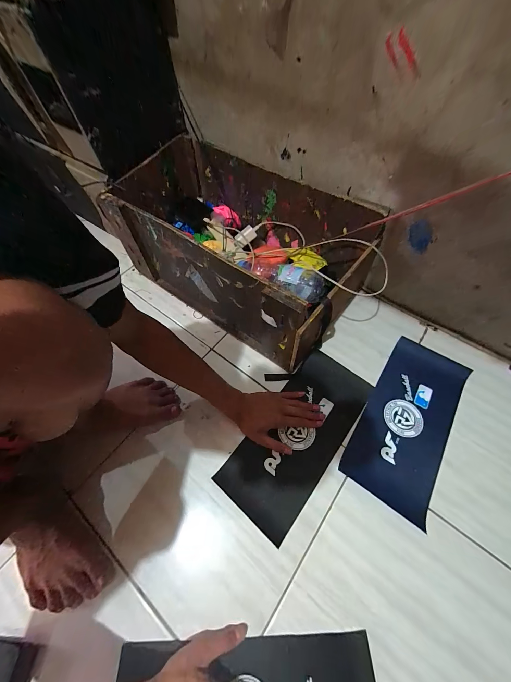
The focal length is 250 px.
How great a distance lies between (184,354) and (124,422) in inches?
7.92

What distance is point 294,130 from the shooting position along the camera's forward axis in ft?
1.810

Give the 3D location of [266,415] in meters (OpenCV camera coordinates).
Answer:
(0.022, 0.150, 0.507)

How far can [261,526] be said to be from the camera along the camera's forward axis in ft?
1.455

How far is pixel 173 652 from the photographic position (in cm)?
36.8

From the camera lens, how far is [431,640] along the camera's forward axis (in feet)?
1.227

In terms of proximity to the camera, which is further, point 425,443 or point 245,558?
point 425,443

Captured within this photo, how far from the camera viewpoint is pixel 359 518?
446 millimetres

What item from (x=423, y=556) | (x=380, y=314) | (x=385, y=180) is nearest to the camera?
(x=423, y=556)

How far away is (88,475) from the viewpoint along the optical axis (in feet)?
1.566

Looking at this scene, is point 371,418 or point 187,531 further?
point 371,418

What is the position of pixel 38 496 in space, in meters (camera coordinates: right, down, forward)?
(-0.377, 0.269, 0.435)

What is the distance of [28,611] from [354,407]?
2.197 ft

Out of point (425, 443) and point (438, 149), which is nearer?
point (438, 149)

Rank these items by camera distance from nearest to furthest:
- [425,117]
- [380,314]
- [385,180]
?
[425,117]
[385,180]
[380,314]

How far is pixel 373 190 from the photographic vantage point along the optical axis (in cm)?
50.5

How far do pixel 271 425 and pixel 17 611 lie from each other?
0.502 metres

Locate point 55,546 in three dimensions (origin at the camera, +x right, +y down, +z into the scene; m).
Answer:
(-0.330, 0.338, 0.414)

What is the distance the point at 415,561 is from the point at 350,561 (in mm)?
106

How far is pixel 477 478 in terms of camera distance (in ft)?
1.573

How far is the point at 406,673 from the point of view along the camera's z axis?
1.183ft

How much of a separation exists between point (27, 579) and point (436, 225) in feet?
3.071

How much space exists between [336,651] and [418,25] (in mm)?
924
